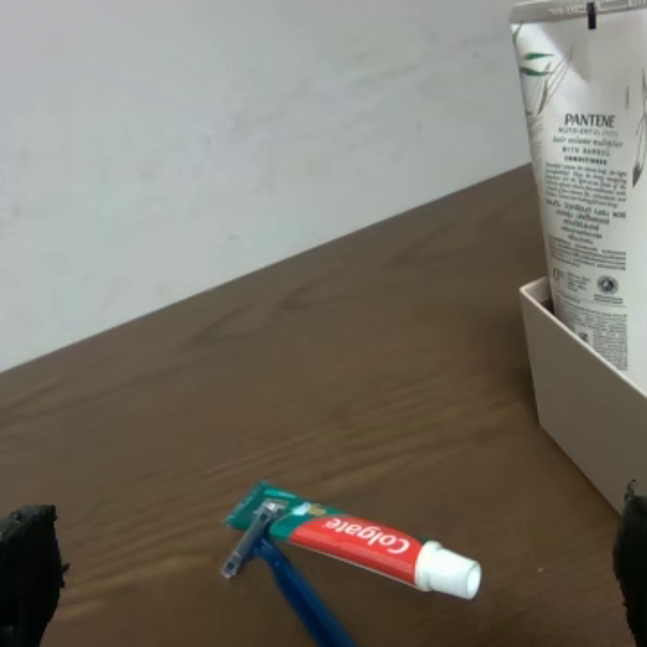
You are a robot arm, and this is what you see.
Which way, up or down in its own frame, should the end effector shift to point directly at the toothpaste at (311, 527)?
down
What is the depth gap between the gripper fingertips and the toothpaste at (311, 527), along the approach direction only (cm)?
14.8
